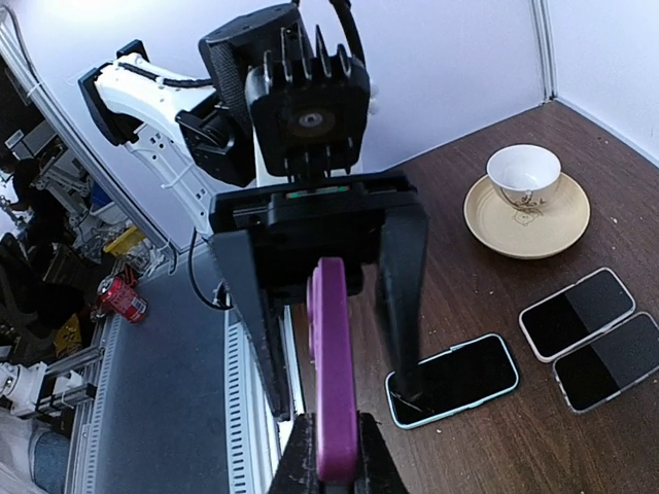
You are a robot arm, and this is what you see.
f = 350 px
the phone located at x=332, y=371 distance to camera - 0.079 metres
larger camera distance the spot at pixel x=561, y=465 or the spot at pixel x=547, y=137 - The spot at pixel x=547, y=137
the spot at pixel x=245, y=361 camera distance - 0.514 metres
